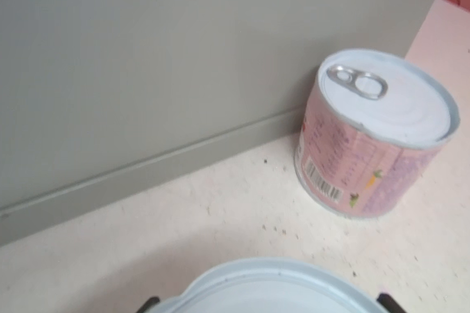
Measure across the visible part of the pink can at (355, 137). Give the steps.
Physical span ≈ 9.2 cm
Edge pixels: (310, 194), (413, 66)
Span in pixels = √((413 - 310)² + (194 - 66)²) = 164 px
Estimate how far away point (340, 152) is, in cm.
13.5
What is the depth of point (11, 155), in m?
0.10
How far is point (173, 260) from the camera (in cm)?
13.6
